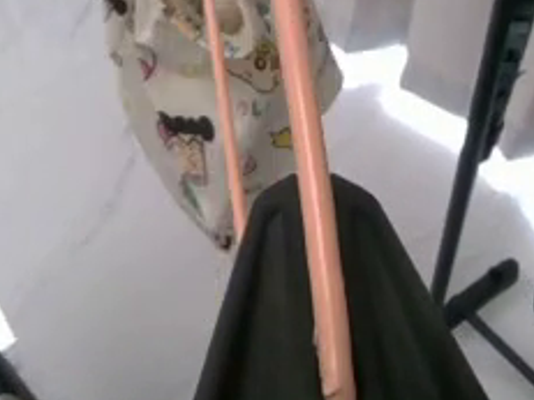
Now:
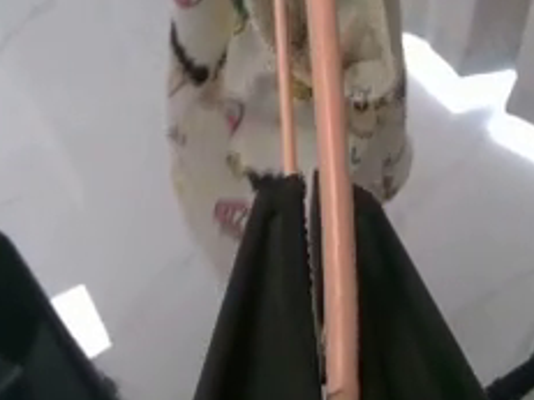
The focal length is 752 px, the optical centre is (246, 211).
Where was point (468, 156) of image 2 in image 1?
[361, 128]
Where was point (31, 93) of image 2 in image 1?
out of view
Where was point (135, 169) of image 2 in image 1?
[29, 151]
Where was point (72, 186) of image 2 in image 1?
out of view
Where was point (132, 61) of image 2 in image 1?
[24, 41]
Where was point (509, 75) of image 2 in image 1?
[400, 51]
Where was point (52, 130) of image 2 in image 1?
out of view
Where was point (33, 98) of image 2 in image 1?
out of view
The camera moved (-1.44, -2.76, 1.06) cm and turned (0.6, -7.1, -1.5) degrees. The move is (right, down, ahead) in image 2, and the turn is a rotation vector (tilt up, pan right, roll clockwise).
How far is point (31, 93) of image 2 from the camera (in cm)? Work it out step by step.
In image 1: out of view, so can't triangulate
Estimated depth: about 166.7 cm
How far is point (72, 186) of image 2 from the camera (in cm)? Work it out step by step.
In image 1: out of view, so can't triangulate
Estimated depth: about 149.5 cm
